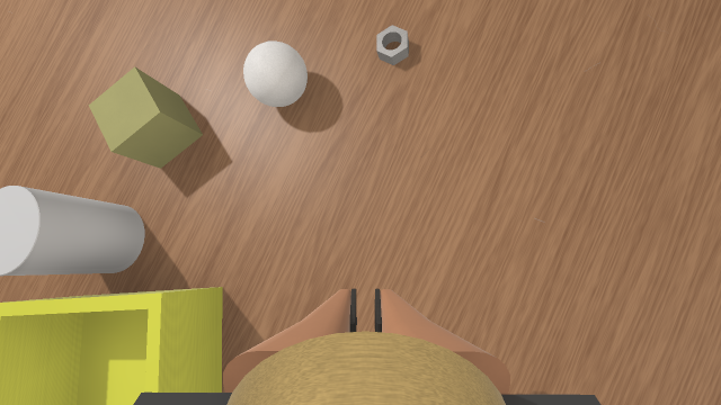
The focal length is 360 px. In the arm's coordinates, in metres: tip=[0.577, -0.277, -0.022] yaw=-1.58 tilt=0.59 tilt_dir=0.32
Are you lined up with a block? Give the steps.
Block: pixel (144, 119)
Where the gripper would land: (394, 291)
Gap right in the picture ≈ -0.148 m
Gap up in the picture ≈ 0.104 m
Picture right, in the arm's axes = (cos(yaw), sin(yaw)) = (cos(-1.58), sin(-1.58)) = (-0.009, -1.000)
Picture up, in the arm's axes = (-sin(yaw), cos(yaw)) = (1.000, -0.009)
Move = gap right × picture right + gap up × picture up = -0.148 × (-0.009, -1.000) + 0.104 × (1.000, -0.009) = (0.105, 0.147) m
Target = tip + move = (0.577, -0.277) + (0.105, 0.147) = (0.682, -0.130) m
Length of the move = √(0.105² + 0.147²) = 0.181 m
Lined up (within 0.02 m)? 0.181 ≥ 0.02, so no
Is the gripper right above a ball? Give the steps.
Ball: pixel (275, 73)
Where the gripper would land: (394, 291)
Gap right in the picture ≈ -0.063 m
Gap up in the picture ≈ 0.126 m
Picture right, in the arm's axes = (cos(yaw), sin(yaw)) = (cos(-1.58), sin(-1.58)) = (-0.009, -1.000)
Picture up, in the arm's axes = (-sin(yaw), cos(yaw)) = (1.000, -0.009)
Move = gap right × picture right + gap up × picture up = -0.063 × (-0.009, -1.000) + 0.126 × (1.000, -0.009) = (0.127, 0.062) m
Target = tip + move = (0.577, -0.277) + (0.127, 0.062) = (0.704, -0.215) m
Length of the move = √(0.127² + 0.062²) = 0.141 m
Lined up (within 0.02 m)? 0.141 ≥ 0.02, so no
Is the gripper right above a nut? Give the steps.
Nut: pixel (390, 38)
Where the gripper would land: (394, 291)
Gap right in the picture ≈ 0.001 m
Gap up in the picture ≈ 0.160 m
Picture right, in the arm's axes = (cos(yaw), sin(yaw)) = (cos(-1.58), sin(-1.58)) = (-0.009, -1.000)
Picture up, in the arm's axes = (-sin(yaw), cos(yaw)) = (1.000, -0.009)
Move = gap right × picture right + gap up × picture up = 0.001 × (-0.009, -1.000) + 0.160 × (1.000, -0.009) = (0.160, -0.002) m
Target = tip + move = (0.577, -0.277) + (0.160, -0.002) = (0.737, -0.279) m
Length of the move = √(0.160² + (-0.002)²) = 0.160 m
Lined up (within 0.02 m)? 0.160 ≥ 0.02, so no
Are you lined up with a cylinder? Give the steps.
Cylinder: pixel (65, 234)
Where the gripper would land: (394, 291)
Gap right in the picture ≈ -0.178 m
Gap up in the picture ≈ 0.032 m
Picture right, in the arm's axes = (cos(yaw), sin(yaw)) = (cos(-1.58), sin(-1.58)) = (-0.009, -1.000)
Picture up, in the arm's axes = (-sin(yaw), cos(yaw)) = (1.000, -0.009)
Move = gap right × picture right + gap up × picture up = -0.178 × (-0.009, -1.000) + 0.032 × (1.000, -0.009) = (0.034, 0.178) m
Target = tip + move = (0.577, -0.277) + (0.034, 0.178) = (0.611, -0.099) m
Length of the move = √(0.034² + 0.178²) = 0.181 m
Lined up (within 0.02 m)? 0.181 ≥ 0.02, so no
